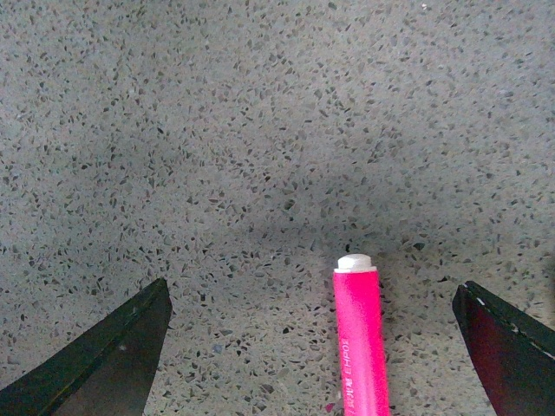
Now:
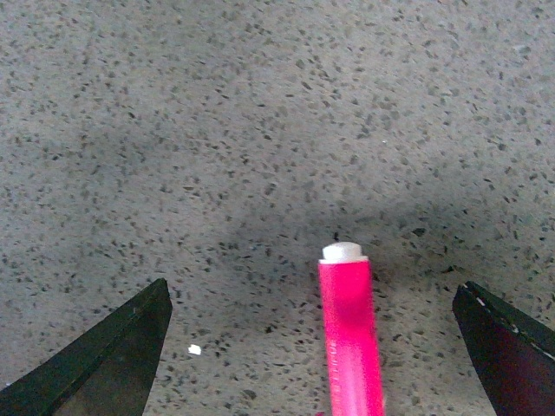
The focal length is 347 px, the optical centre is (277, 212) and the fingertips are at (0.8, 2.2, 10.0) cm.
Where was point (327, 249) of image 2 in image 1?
[341, 259]
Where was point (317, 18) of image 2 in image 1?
[334, 53]
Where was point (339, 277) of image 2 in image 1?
[351, 285]
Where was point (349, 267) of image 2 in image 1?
[360, 276]
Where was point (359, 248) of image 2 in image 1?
[369, 259]
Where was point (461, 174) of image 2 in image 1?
[455, 198]
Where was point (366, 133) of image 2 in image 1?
[375, 158]
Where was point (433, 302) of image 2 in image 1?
[430, 307]
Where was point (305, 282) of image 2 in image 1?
[320, 289]
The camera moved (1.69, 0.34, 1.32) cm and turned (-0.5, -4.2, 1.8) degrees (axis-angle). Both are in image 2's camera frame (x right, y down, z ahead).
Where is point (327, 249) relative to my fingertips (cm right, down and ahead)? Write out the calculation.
In image 1: (341, 259)
Lens distortion: small
Corrected for the turn = (341, 259) rotated by (0.5, 4.2, -1.8) degrees = (369, 254)
Parallax in x = 369 - 327 = 42 px
Pixels from centre = 369 - 277 = 92 px
Depth = (focal length × move right - pixels from centre × move ahead) / parallax = (347 × 1.69 - 92 × 1.32) / 42 = (586.43 - 121.44) / 42 = 464.99 / 42 = 11.1 cm
Right of the camera = (x - centre x) × depth / focal length = (327 - 277) × 11.1 / 347 = 1.6 cm
Down from the camera = (y - centre y) × depth / focal length = (249 - 212) × 11.1 / 347 = 1.2 cm
Offset = (right, down, depth) - fingertips = (1.6, 1.2, 11.1) - (0.8, 2.2, 10.0) = (0.8, -1.0, 1.1) cm
Between the fingers? maybe
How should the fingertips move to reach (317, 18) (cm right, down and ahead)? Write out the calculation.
In image 1: (334, 53)
Lens distortion: small
Corrected for the turn = (334, 53) rotated by (0.5, 4.2, -1.8) degrees = (356, 45)
Parallax in x = 356 - 317 = 39 px
Pixels from centre = 356 - 277 = 79 px
Depth = (focal length × move right - pixels from centre × move ahead) / parallax = (347 × 1.69 - 79 × 1.32) / 39 = (586.43 - 104.28) / 39 = 482.15 / 39 = 12.4 cm
Right of the camera = (x - centre x) × depth / focal length = (317 - 277) × 12.4 / 347 = 1.4 cm
Down from the camera = (y - centre y) × depth / focal length = (18 - 212) × 12.4 / 347 = -6.9 cm
Offset = (right, down, depth) - fingertips = (1.4, -6.9, 12.4) - (0.8, 2.2, 10.0) = (0.6, -9.1, 2.4) cm
Between the fingers? no
